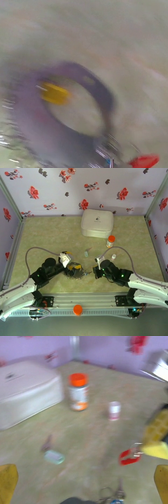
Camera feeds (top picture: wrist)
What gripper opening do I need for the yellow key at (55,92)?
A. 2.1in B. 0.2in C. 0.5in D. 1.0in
D
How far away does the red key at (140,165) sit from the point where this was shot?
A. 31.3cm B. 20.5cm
B
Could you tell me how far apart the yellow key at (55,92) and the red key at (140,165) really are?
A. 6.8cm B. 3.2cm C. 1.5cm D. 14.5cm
D
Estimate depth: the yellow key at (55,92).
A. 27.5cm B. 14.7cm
A
